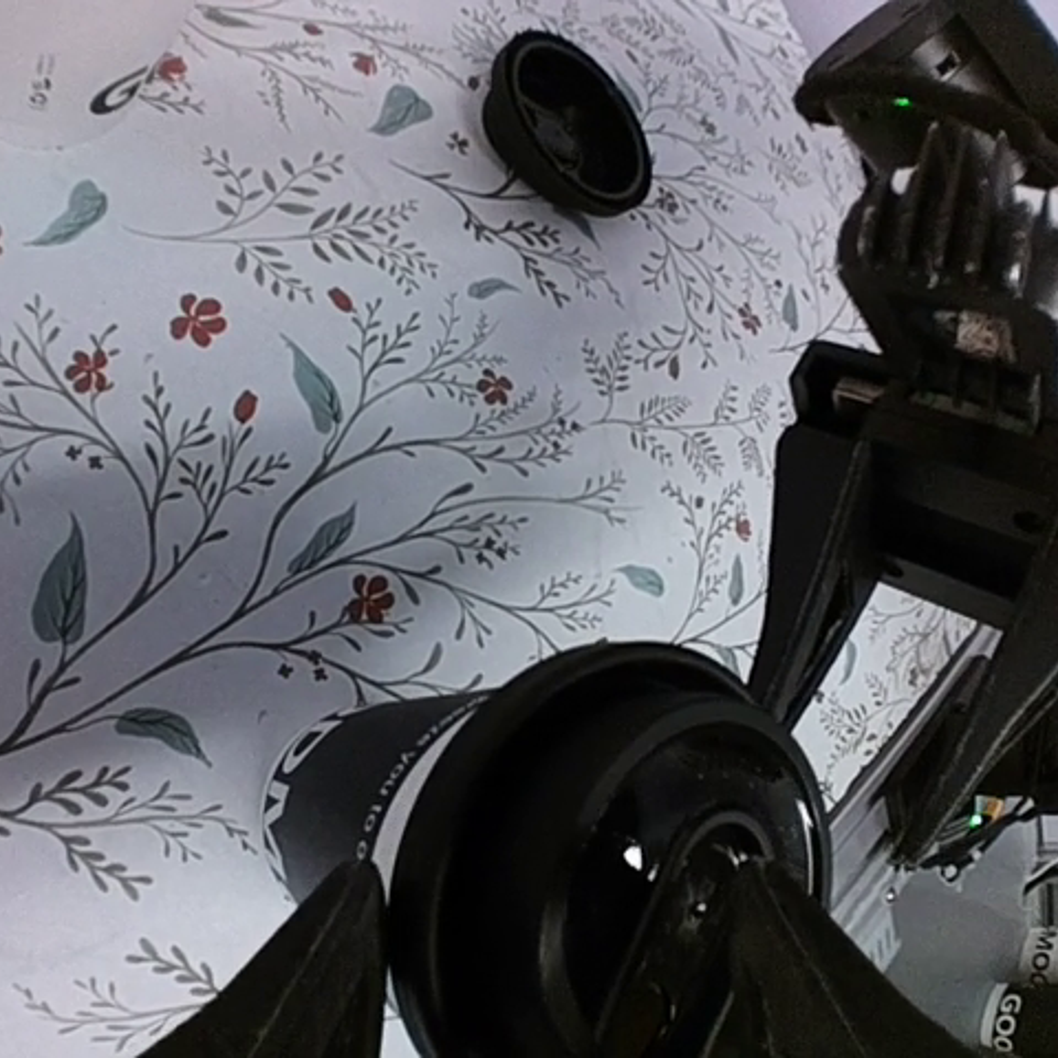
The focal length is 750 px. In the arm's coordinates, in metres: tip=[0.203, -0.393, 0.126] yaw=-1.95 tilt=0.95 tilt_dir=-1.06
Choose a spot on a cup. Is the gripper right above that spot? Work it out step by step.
Cup: at (58, 67)
Going straight down, the gripper lands at: (560, 898)
Gap right in the picture ≈ -0.092 m
Gap up in the picture ≈ 0.166 m
Picture right, in the arm's axes = (cos(yaw), sin(yaw)) = (cos(-1.95), sin(-1.95)) = (-0.370, -0.929)
Picture up, in the arm's axes = (-sin(yaw), cos(yaw)) = (0.929, -0.370)
Move = gap right × picture right + gap up × picture up = -0.092 × (-0.370, -0.929) + 0.166 × (0.929, -0.370) = (0.188, 0.024) m
New position = tip + move = (0.203, -0.393) + (0.188, 0.024) = (0.391, -0.369) m
Distance to move = √(0.188² + 0.024²) = 0.190 m
Lined up (within 0.02 m)? 0.190 ≥ 0.02, so no
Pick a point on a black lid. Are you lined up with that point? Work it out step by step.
Black lid: at (556, 115)
Going straight down, the gripper lands at: (560, 898)
Gap right in the picture ≈ 0.094 m
Gap up in the picture ≈ 0.269 m
Picture right, in the arm's axes = (cos(yaw), sin(yaw)) = (cos(-1.95), sin(-1.95)) = (-0.370, -0.929)
Picture up, in the arm's axes = (-sin(yaw), cos(yaw)) = (0.929, -0.370)
Move = gap right × picture right + gap up × picture up = 0.094 × (-0.370, -0.929) + 0.269 × (0.929, -0.370) = (0.215, -0.187) m
New position = tip + move = (0.203, -0.393) + (0.215, -0.187) = (0.418, -0.580) m
Distance to move = √(0.215² + (-0.187)²) = 0.285 m
Lined up (within 0.02 m)? 0.285 ≥ 0.02, so no
